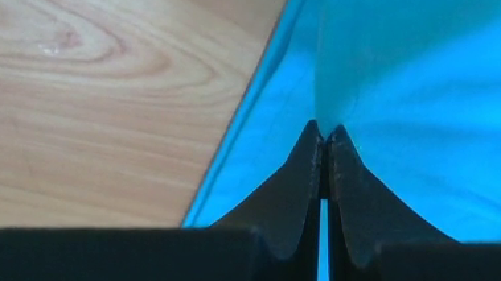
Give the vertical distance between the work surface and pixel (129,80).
0.0 centimetres
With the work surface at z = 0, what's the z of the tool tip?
7.0 centimetres
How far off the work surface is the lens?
19.3 centimetres
